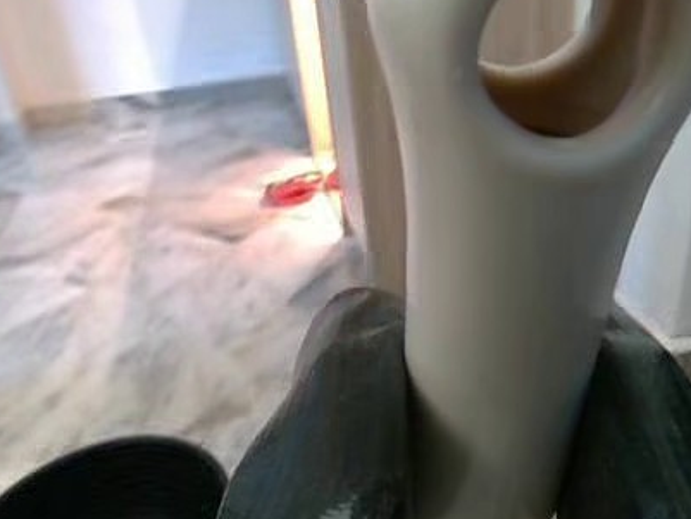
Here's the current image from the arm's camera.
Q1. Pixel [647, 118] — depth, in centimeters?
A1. about 5.9 cm

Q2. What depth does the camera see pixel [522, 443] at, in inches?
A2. about 2.8 in

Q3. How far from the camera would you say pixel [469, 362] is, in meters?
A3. about 0.067 m

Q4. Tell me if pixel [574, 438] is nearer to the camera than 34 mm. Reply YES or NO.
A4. NO

